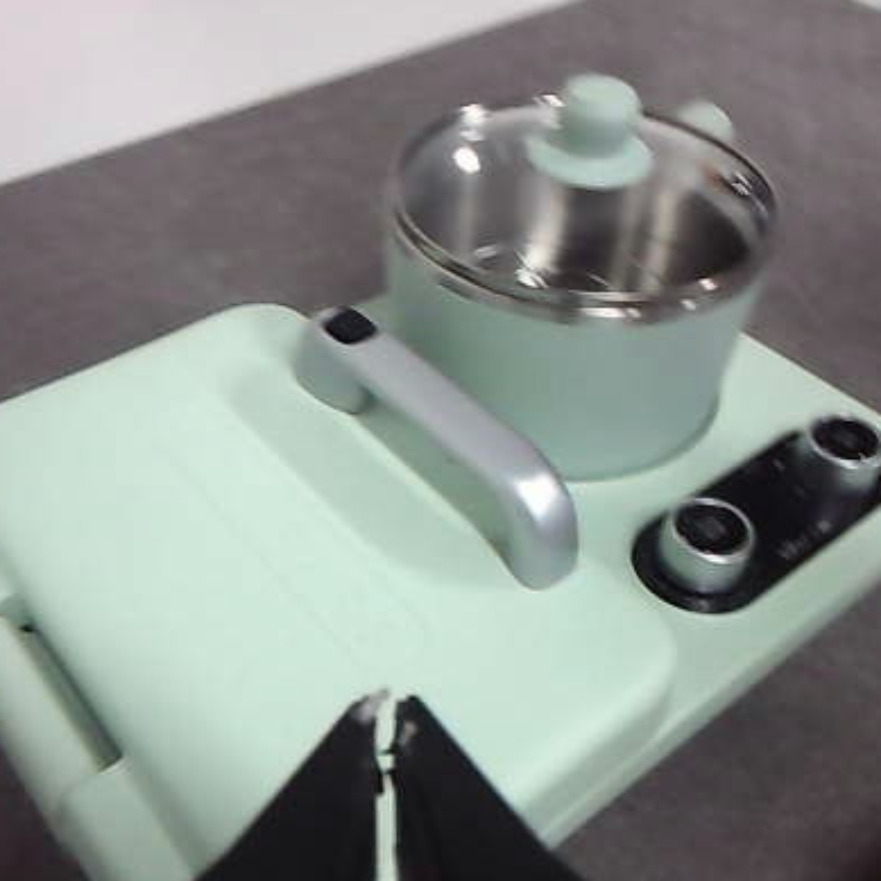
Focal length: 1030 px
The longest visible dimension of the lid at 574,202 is 15.1 centimeters.
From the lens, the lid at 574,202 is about 41.3 centimeters away.
